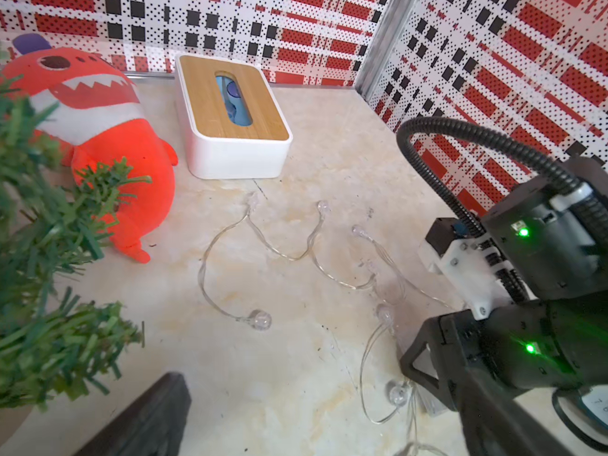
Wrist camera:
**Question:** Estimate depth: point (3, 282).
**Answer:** Maybe 12.3 centimetres.

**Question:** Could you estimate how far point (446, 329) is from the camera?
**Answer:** Close to 24.5 centimetres.

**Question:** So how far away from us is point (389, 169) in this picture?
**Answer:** I'd say 54.7 centimetres.

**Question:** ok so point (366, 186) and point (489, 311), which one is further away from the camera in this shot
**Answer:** Looks like point (366, 186).

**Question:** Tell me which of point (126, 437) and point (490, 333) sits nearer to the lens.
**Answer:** The closer one is point (126, 437).

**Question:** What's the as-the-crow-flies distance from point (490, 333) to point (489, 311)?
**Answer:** It comes to 1.9 centimetres.

